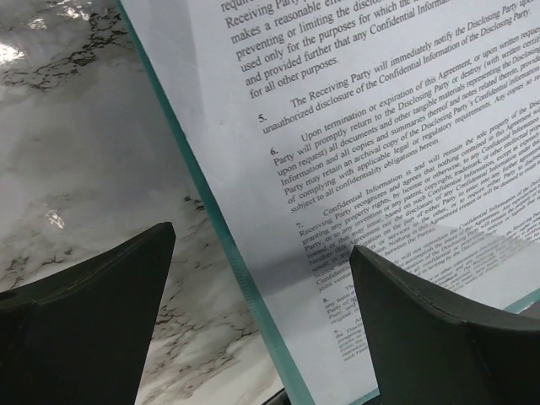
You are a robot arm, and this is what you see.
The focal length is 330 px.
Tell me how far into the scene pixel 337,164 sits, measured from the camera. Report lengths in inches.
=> I'd say 5.3 inches.
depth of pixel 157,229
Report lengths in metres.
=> Close to 0.141 metres.
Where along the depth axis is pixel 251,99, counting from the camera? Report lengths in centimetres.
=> Around 11.8 centimetres.
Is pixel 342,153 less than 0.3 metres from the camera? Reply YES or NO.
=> YES
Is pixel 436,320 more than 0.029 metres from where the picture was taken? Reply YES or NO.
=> YES
